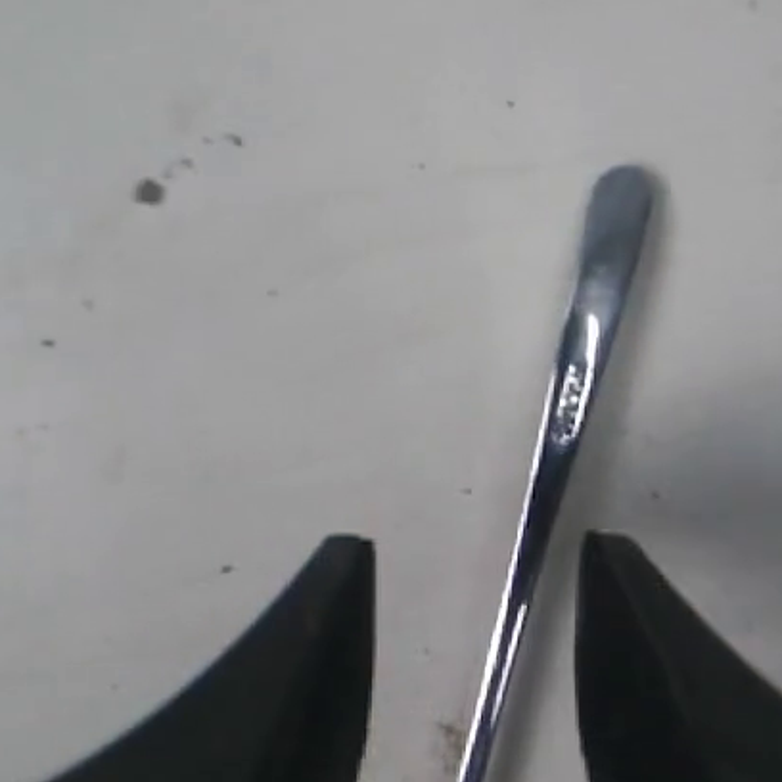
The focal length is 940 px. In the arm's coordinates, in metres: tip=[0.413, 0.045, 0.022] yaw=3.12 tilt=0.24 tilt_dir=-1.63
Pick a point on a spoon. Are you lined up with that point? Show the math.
Spoon: pixel (621, 204)
Going straight down, the gripper lands at: (474, 506)
Offset right in the image ≈ 0.023 m
Offset up in the image ≈ 0.052 m
Image right, in the arm's axes = (cos(yaw), sin(yaw)) = (cos(3.12), sin(3.12)) = (-1.000, 0.022)
Image up, in the arm's axes = (-sin(yaw), cos(yaw)) = (-0.022, -1.000)
Move = offset right × image right + offset up × image up = 0.023 × (-1.000, 0.022) + 0.052 × (-0.022, -1.000) = (-0.024, -0.051) m
Goal = tip + move = (0.413, 0.045) + (-0.024, -0.051) = (0.389, -0.006) m
Length of the move = √((-0.024)² + (-0.051)²) = 0.056 m
Lined up (within 0.02 m)? 0.056 ≥ 0.02, so no
